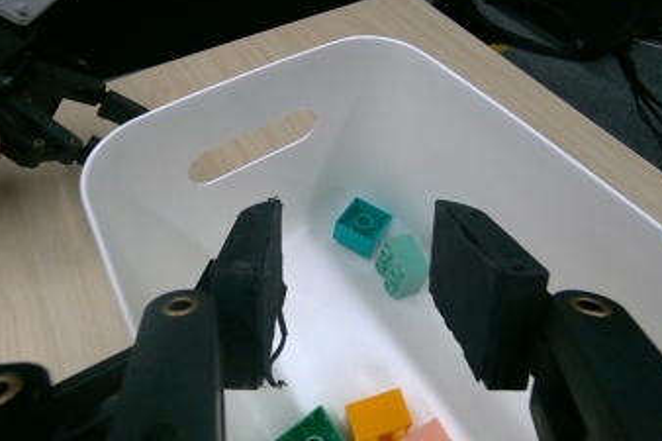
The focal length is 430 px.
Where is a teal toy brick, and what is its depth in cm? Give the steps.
Pixel: (363, 222)
Endpoints: (349, 248), (373, 205)
Apparent size = √((373 − 349)² + (248 − 205)²) = 49 px
Actual size ≈ 3.6 cm
Depth = focal length × actual size ÷ apparent size = 430 × 3.6 ÷ 49 = 31.6 cm
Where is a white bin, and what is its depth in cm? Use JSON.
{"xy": [414, 142], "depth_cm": 26.1}
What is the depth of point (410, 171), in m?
0.28
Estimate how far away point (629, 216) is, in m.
0.17
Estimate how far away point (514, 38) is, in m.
1.51
